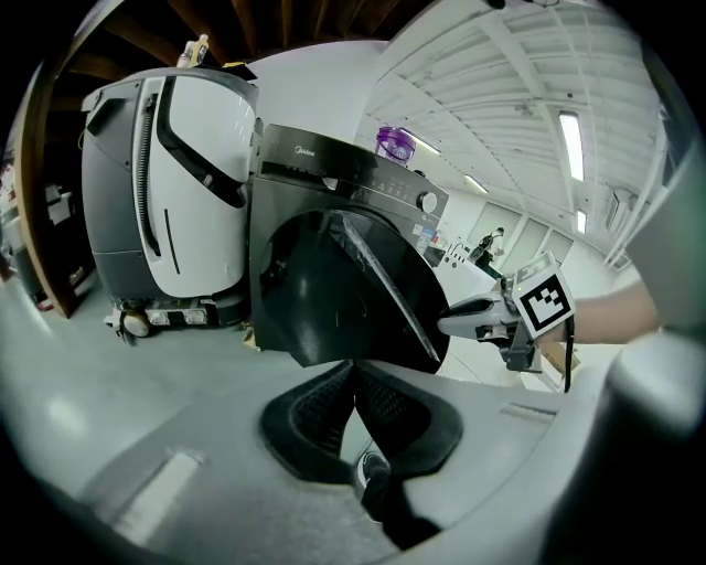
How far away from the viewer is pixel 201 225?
429mm

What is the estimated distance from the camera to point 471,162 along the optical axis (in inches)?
117.60

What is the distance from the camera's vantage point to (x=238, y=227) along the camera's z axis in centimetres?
57.0

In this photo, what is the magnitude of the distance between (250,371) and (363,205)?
0.78 meters

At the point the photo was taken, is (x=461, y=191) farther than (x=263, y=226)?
Yes

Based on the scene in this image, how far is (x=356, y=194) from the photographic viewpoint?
0.41m

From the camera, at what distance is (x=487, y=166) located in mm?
2717

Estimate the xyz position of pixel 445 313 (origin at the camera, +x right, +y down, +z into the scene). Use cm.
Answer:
(15.5, 5.3, 25.2)

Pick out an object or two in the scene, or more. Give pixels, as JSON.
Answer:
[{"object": "door", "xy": [331, 287]}]

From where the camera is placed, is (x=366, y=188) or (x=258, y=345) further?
(x=258, y=345)

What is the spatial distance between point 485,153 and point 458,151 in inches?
27.31

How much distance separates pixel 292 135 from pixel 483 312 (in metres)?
0.51

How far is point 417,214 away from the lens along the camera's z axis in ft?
1.61

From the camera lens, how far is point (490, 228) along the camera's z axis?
13.960 ft

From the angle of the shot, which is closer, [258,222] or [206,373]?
[258,222]

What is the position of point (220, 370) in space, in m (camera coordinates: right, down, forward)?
(-0.560, 0.376, 0.552)

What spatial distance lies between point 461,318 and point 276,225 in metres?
0.45

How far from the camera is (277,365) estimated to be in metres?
0.67
